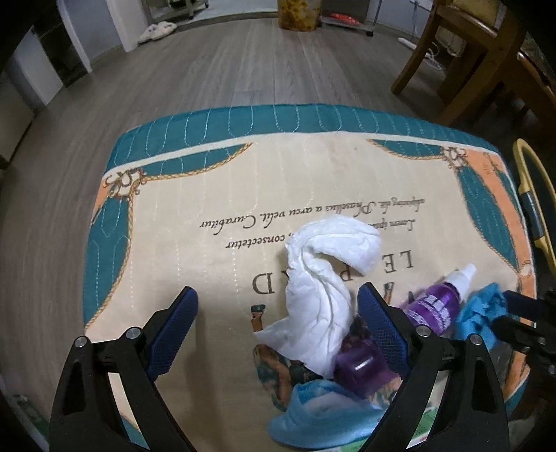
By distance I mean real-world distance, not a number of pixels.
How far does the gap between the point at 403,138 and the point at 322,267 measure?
14.9 centimetres

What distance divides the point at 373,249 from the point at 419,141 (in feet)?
0.438

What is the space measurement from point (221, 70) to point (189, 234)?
0.707 m

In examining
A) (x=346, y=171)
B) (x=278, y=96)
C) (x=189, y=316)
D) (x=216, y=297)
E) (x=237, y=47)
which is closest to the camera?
(x=189, y=316)

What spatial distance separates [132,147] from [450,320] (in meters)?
0.281

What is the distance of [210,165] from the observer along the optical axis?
0.148 m

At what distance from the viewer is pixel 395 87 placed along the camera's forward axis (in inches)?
20.40

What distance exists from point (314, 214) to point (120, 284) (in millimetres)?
147

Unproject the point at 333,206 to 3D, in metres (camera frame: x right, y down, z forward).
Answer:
(0.037, -0.016, 0.141)

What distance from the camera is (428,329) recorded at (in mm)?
65

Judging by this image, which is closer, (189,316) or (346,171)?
(189,316)

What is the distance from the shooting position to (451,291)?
9.9 cm

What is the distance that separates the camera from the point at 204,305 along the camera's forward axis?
119 millimetres

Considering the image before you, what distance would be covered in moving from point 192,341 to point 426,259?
6.71 inches

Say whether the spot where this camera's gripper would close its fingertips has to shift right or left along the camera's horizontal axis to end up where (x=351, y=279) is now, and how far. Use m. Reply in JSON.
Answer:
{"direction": "right", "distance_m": 0.046}

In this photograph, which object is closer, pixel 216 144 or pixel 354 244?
pixel 354 244

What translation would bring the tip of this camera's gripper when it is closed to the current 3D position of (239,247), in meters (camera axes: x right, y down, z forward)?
(-0.024, -0.024, 0.001)

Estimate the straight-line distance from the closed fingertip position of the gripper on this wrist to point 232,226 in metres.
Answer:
0.047

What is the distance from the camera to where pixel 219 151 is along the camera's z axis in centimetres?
15.2

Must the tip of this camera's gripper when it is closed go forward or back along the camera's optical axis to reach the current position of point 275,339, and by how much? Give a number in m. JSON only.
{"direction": "back", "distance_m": 0.022}

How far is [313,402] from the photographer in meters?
0.081

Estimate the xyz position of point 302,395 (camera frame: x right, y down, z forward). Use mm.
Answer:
(13, 90, 89)

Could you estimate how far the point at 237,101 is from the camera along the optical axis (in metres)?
0.497

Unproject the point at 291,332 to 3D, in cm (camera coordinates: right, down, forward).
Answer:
(0.7, 5.6, 10.7)

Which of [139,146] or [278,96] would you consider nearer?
[139,146]

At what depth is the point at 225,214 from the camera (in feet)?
0.452

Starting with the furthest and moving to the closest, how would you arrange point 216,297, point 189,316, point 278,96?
point 278,96 → point 216,297 → point 189,316
